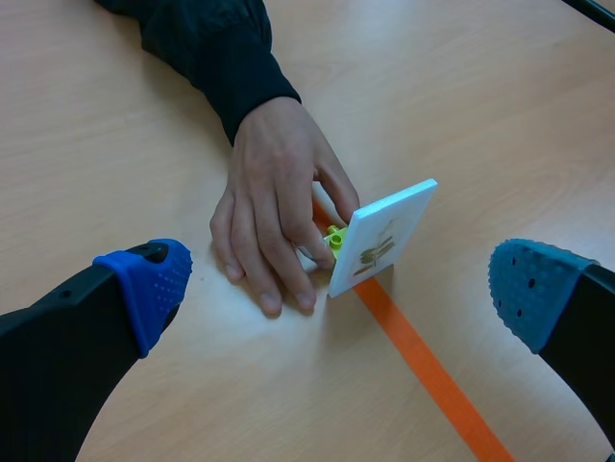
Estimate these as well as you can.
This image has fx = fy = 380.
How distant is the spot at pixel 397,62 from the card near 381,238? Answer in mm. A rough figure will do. My estimate is 266 millimetres.
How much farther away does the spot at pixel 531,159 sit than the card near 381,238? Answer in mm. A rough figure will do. The gap is 132 millimetres.
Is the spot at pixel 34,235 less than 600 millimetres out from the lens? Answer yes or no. Yes.
